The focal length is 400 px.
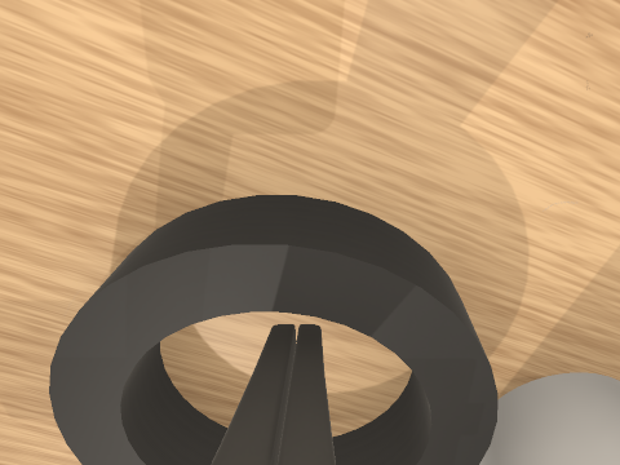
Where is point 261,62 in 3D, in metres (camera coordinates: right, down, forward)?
(-0.010, -0.035, 0.083)

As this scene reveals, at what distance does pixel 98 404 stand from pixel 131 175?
55 millimetres

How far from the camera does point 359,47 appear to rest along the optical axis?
81 millimetres

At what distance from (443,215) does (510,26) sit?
42 millimetres

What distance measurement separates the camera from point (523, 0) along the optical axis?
0.245 feet

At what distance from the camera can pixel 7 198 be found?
0.102 metres

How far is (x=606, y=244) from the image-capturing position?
9.7 centimetres

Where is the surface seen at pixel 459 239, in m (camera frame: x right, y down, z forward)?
(0.038, 0.002, 0.099)

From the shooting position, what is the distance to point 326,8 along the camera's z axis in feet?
0.256

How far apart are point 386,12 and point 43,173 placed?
8.5cm

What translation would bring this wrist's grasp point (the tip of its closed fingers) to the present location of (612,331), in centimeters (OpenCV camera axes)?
(9.1, 0.3, 0.7)

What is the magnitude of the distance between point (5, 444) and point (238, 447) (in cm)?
12.9

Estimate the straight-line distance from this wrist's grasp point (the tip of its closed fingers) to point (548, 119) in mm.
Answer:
77

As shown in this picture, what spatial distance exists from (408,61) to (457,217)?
1.52 inches

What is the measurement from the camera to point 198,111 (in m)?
0.089

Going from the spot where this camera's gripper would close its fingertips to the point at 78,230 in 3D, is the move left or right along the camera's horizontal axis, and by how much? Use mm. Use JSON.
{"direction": "left", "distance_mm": 55}

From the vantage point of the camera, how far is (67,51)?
0.280 feet

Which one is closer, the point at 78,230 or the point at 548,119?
the point at 548,119

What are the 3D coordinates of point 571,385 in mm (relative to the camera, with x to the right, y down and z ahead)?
(78, 45, 114)

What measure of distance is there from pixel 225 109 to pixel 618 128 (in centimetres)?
8.7

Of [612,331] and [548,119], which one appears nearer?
[548,119]

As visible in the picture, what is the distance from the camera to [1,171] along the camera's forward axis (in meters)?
0.099

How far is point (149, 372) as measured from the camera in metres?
0.116
